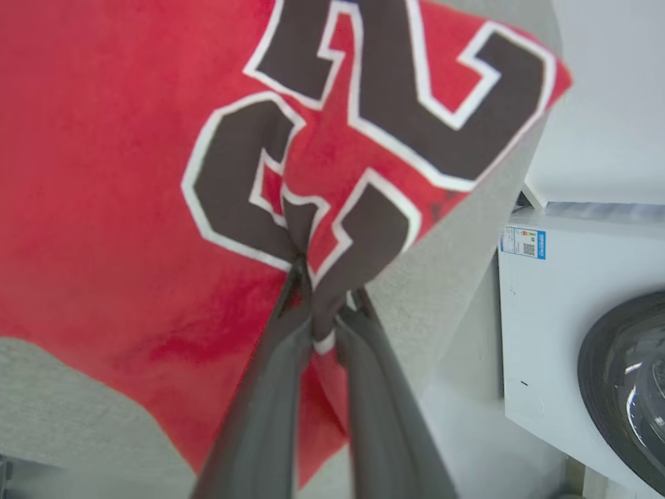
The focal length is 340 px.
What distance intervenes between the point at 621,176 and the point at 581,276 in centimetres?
23.1

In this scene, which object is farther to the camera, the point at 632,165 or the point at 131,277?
the point at 632,165

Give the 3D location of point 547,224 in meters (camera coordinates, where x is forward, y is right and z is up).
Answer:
(0.830, 0.518, 0.062)

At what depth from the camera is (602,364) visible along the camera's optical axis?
0.722m

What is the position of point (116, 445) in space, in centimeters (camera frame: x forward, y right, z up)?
(16.5, -11.0, -10.0)

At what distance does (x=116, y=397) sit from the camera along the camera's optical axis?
15.6cm

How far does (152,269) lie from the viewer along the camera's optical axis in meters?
0.120

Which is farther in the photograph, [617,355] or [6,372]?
[617,355]

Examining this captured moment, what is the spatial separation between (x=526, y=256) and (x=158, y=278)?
862mm

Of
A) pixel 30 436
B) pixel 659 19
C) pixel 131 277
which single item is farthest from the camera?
pixel 659 19

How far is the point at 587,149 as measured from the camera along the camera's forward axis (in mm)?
661

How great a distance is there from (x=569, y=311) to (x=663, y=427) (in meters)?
0.270

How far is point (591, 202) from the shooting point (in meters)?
0.796

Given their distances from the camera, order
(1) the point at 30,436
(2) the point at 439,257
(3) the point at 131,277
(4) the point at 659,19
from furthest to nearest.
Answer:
(4) the point at 659,19 → (2) the point at 439,257 → (1) the point at 30,436 → (3) the point at 131,277

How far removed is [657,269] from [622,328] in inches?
5.66

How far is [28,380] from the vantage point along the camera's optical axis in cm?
13.6

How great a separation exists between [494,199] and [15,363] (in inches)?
12.98

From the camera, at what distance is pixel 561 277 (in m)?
0.825

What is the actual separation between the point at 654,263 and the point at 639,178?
165mm

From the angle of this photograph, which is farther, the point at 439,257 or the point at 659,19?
the point at 659,19

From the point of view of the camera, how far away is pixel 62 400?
0.476 ft

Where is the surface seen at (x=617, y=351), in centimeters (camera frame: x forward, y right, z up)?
(71.5, 59.7, -21.3)

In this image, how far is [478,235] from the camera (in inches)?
11.46
